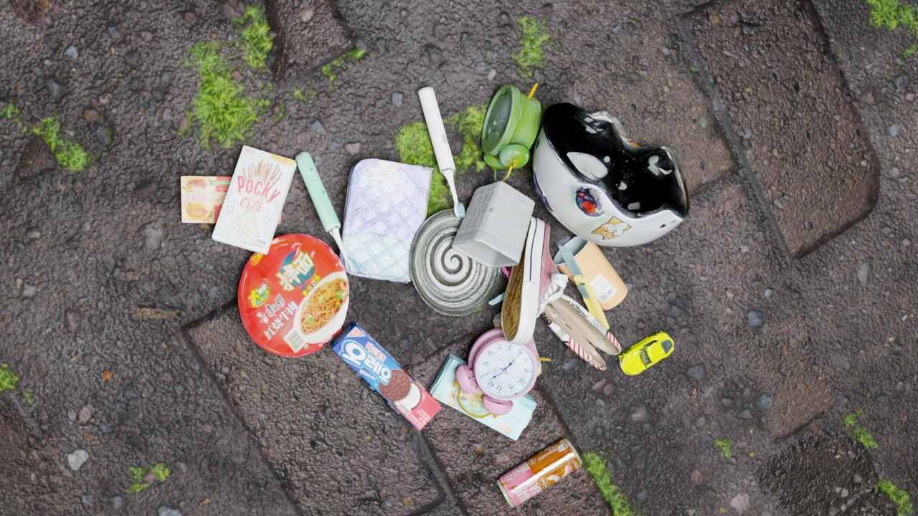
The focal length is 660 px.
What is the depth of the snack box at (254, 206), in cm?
103.0
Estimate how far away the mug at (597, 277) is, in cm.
112.9
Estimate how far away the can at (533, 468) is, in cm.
115.7
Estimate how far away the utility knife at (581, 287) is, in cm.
110.7
